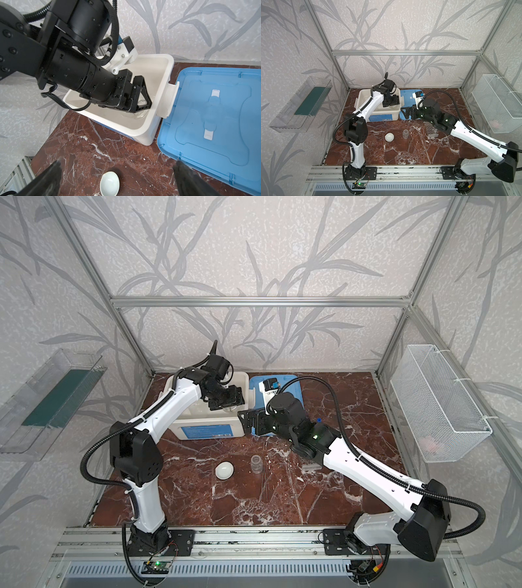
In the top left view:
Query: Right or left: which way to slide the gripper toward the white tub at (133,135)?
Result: Right, judging by the image.
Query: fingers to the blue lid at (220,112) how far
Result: It's 39.2 cm.
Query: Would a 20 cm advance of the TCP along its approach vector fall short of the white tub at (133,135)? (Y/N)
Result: N
